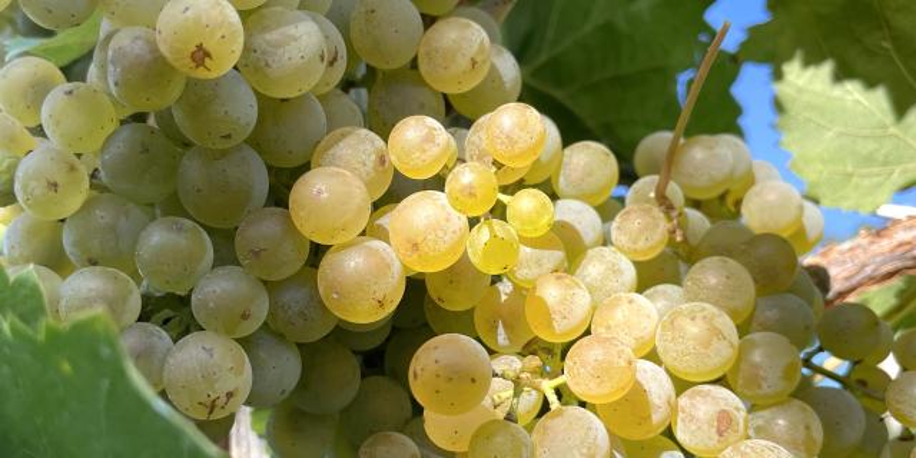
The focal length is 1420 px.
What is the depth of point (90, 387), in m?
0.186
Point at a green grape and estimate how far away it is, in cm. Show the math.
Pixel: (222, 185)
Endpoints: (178, 188), (266, 181)
Size in pixels = sqrt((266 - 178)^2 + (188 - 181)^2) = 88 px
Physical size ≈ 1.5 cm
Distance from the camera = focal length * physical size / size in pixels = 1420 * 1.5 / 88 = 24.2 cm
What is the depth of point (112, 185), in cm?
23.9
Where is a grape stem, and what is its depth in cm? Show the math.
Pixel: (679, 130)
Endpoints: (676, 239), (722, 25)
Size in pixels = sqrt((722 - 676)^2 + (239 - 25)^2) = 219 px
Physical size ≈ 4.2 cm
Distance from the camera = focal length * physical size / size in pixels = 1420 * 4.2 / 219 = 27.2 cm
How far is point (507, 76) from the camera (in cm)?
26.9
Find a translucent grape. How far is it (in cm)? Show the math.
Pixel: (208, 375)
Endpoints: (175, 344), (241, 405)
Size in pixels = sqrt((241 - 175)^2 + (405 - 344)^2) = 90 px
Physical size ≈ 1.4 cm
Distance from the camera = focal length * physical size / size in pixels = 1420 * 1.4 / 90 = 22.1 cm
